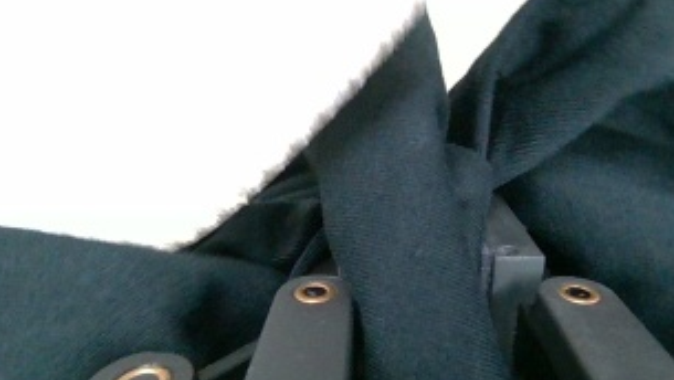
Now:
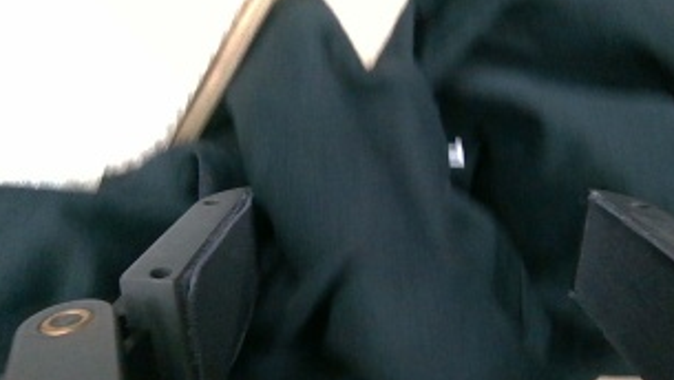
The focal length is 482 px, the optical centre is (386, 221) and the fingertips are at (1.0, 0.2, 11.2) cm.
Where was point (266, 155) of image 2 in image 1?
[364, 232]
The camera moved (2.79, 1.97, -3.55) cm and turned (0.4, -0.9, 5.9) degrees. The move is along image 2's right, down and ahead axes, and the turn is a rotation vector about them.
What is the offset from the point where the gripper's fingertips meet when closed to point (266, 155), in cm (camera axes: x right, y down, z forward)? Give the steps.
Same point in image 1: (364, 232)
Lens distortion: small
With the camera's turn undone = (364, 232) rotated by (-0.4, 0.9, -5.9) degrees = (373, 237)
Parallax in x = 373 − 266 = 107 px
Pixels from centre = 373 − 386 = -13 px
Depth = (focal length × move right − pixels from centre × move ahead) ÷ parallax = (482 × 2.79 − (-13) × (-3.55)) ÷ 107 = (1344.78 − 46.15) ÷ 107 = 1298.63 ÷ 107 = 12.1 cm
Right of the camera = (x − centre x) × depth ÷ focal length = (266 − 386) × 12.1 ÷ 482 = -3.0 cm
Down from the camera = (y − centre y) × depth ÷ focal length = (155 − 221) × 12.1 ÷ 482 = -1.7 cm
Offset = (right, down, depth) − fingertips = (-3.0, -1.7, 12.1) − (1.0, 0.2, 11.2) = (-4.0, -1.9, 0.9) cm
Between the fingers? maybe
